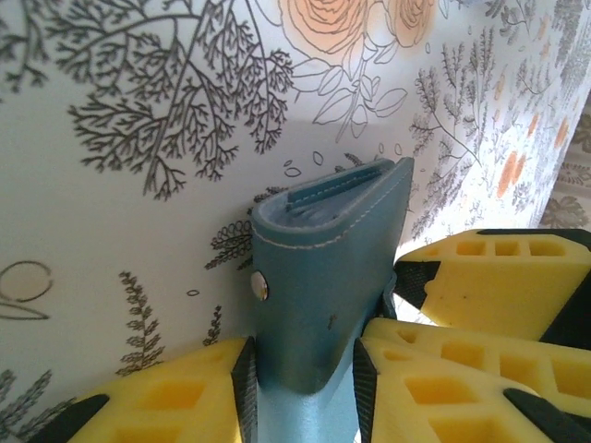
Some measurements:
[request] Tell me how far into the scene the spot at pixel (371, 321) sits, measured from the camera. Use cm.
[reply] The depth is 10.9 cm.
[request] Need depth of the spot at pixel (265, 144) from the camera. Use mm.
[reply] Around 85 mm.
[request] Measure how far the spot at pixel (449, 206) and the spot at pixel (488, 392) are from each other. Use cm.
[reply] Roughly 15.6 cm in a straight line.
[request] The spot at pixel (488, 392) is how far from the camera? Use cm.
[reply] Close to 6.1 cm.
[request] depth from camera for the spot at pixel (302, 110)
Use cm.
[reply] Estimated at 9.1 cm.
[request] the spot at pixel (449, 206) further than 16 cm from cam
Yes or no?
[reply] Yes
